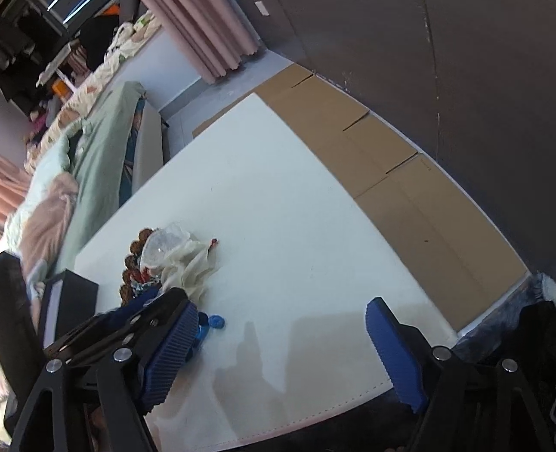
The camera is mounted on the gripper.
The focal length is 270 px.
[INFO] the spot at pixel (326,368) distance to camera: 14.3 centimeters
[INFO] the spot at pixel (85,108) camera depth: 131.9 centimeters
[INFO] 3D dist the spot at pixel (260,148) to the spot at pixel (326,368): 21.6 centimeters
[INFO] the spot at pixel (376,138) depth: 77.6 centimeters
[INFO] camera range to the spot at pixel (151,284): 22.3 centimeters
